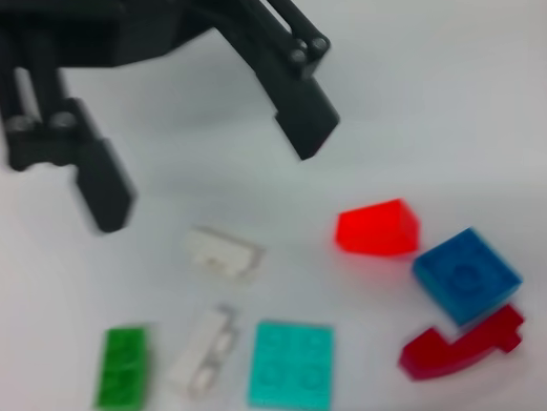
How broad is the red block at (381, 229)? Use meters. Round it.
0.02 meters
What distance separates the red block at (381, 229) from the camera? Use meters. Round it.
0.28 meters
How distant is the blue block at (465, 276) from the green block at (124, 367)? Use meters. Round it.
0.14 meters
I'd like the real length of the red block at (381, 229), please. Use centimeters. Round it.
4 centimeters
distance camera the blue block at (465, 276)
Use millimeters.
269 millimeters
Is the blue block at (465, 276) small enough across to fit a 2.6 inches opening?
yes
